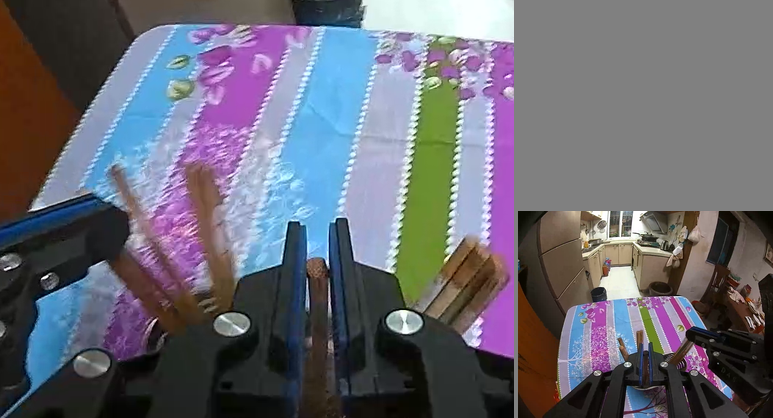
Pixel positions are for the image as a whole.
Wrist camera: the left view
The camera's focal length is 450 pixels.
Which is farther away in this picture, the spot at pixel <251, 403> or the spot at pixel <12, 94>? The spot at pixel <12, 94>
Which is farther away in this picture, the spot at pixel <417, 386> or the spot at pixel <67, 70>? The spot at pixel <67, 70>
Which is farther away in this picture, the spot at pixel <410, 390> or the spot at pixel <343, 1>? The spot at pixel <343, 1>
Estimate how far from the lens the spot at pixel <219, 272> is. 0.229 m
